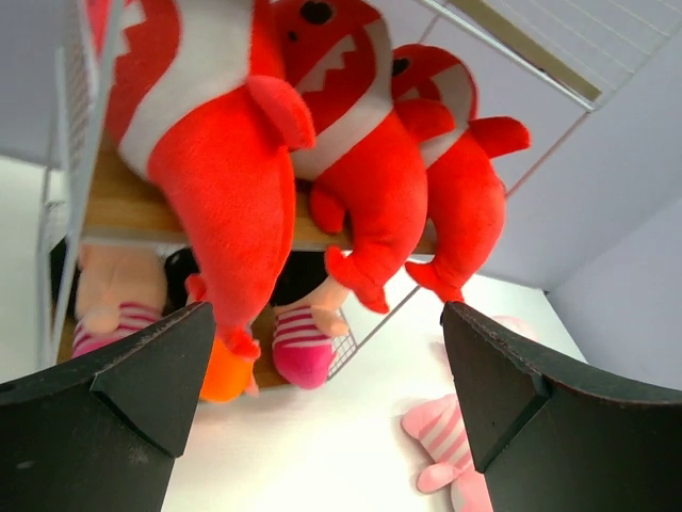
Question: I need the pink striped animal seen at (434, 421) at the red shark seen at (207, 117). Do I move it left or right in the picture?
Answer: Left

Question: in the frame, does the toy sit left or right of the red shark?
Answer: Right

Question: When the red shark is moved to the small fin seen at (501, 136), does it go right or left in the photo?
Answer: Right

